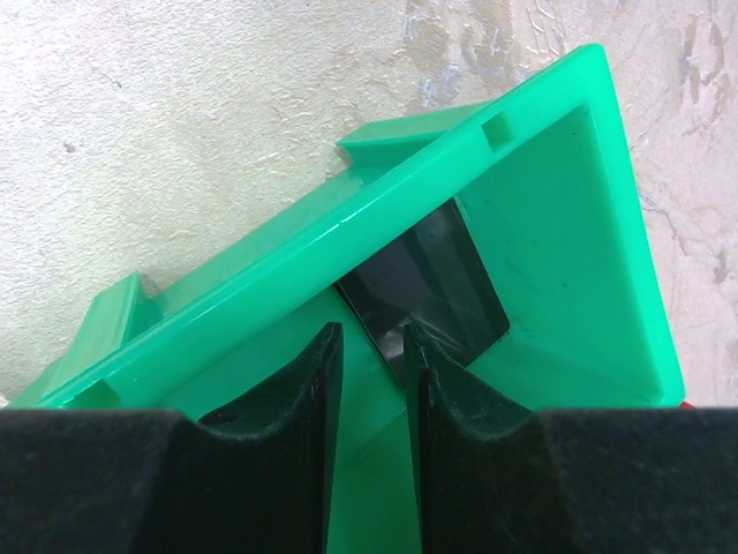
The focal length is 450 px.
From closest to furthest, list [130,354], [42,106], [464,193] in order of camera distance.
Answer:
[130,354], [42,106], [464,193]

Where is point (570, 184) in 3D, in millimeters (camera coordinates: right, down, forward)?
(51, -26, 119)

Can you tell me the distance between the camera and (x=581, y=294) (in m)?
0.145

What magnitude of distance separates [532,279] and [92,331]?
13.7 centimetres

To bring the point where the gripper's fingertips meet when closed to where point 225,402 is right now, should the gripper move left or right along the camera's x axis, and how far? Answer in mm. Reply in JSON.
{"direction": "left", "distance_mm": 52}

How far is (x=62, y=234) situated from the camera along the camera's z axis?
0.129 meters

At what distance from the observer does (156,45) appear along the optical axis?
0.130 metres

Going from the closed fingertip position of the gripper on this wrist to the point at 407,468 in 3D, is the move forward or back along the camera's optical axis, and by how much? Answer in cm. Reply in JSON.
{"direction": "forward", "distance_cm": 2.4}

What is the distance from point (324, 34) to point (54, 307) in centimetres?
12.0

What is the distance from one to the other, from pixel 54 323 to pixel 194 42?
9.4 cm

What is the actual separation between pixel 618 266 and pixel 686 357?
0.218 metres

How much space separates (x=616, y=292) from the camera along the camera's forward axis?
0.430ft

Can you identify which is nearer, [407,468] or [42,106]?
[42,106]

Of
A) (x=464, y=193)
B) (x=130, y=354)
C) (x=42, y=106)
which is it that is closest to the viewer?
(x=130, y=354)

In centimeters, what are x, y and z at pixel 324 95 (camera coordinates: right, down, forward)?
(-1.8, -6.4, 15.4)

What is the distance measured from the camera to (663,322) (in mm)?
135

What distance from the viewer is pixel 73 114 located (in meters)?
0.125

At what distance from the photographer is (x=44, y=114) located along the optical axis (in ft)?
0.400

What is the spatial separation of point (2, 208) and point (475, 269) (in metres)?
0.159

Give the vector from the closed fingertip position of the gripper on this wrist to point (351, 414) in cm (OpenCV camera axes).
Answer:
(-0.9, 3.7, 3.3)

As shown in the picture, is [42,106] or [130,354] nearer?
[130,354]

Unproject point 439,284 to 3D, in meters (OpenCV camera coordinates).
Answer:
(0.025, 0.001, 0.183)

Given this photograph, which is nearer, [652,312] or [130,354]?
[130,354]

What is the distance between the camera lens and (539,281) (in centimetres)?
16.1

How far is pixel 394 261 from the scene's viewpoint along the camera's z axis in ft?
0.563

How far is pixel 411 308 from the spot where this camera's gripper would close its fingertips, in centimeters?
3.4

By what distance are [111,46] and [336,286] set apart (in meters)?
0.099
